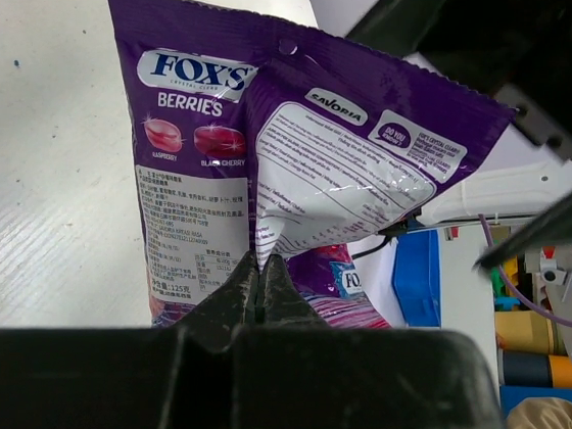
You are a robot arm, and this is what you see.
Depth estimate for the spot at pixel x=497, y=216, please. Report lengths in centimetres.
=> 54.6
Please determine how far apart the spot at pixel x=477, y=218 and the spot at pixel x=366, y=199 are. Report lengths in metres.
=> 0.532
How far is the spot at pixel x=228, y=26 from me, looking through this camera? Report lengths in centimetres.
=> 13.0
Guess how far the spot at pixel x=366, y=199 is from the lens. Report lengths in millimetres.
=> 135
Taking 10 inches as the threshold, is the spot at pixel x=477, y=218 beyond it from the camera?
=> yes
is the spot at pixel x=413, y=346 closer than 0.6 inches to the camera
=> no
